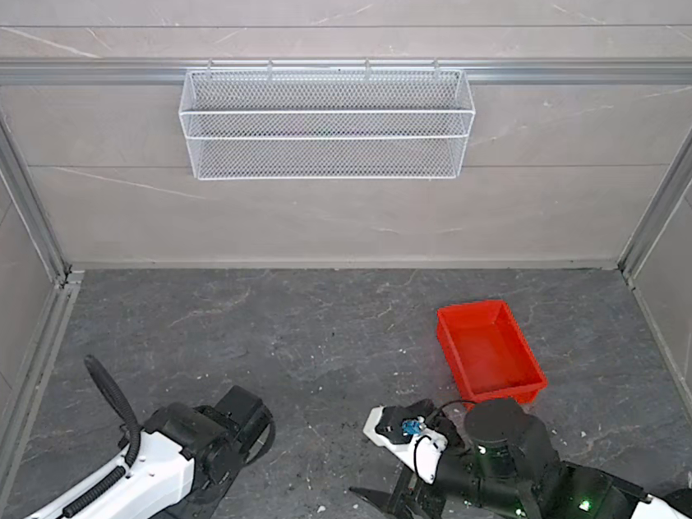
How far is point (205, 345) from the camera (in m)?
1.111
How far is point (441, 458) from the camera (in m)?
0.637
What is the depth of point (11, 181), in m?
1.064
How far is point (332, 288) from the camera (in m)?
1.200
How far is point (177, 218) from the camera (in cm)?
120.6
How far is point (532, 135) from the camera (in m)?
1.051
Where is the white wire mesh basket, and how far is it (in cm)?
(399, 126), 91.3 cm
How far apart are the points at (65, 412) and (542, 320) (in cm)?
88.6
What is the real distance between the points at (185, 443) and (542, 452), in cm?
33.3
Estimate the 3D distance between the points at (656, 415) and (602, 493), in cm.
57.4
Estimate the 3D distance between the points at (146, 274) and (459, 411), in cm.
67.1
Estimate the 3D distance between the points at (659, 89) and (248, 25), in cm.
67.3
